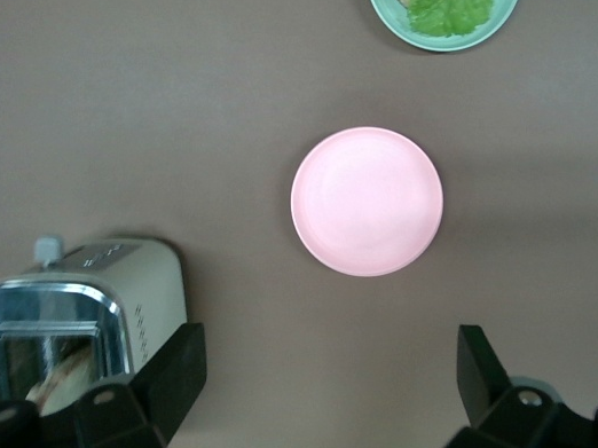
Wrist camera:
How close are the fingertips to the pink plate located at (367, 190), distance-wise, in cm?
around 44.0 centimetres
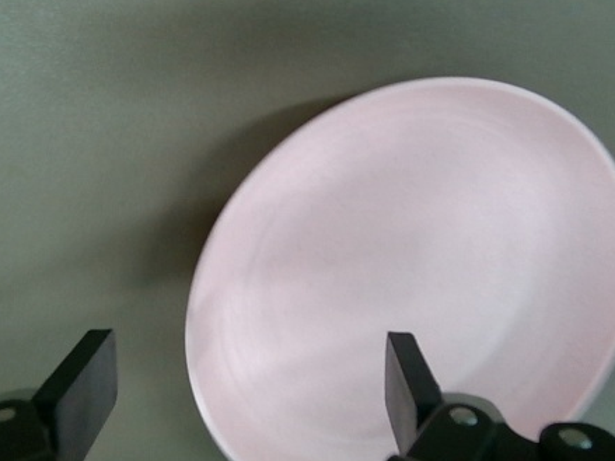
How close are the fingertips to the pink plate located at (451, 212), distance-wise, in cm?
around 12.3 centimetres
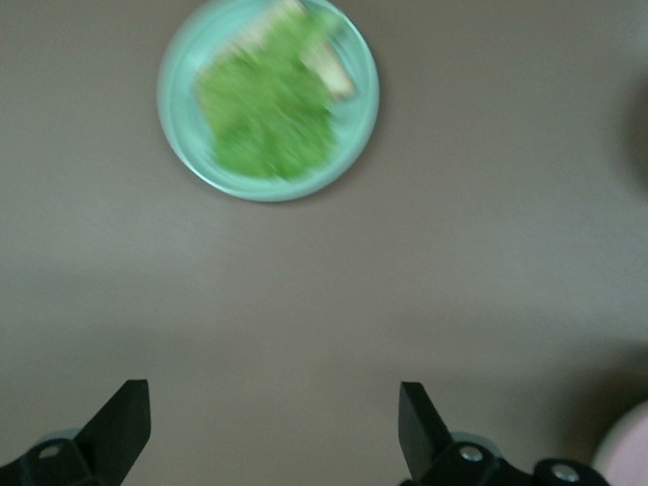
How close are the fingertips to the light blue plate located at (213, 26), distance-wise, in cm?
around 36.8 centimetres
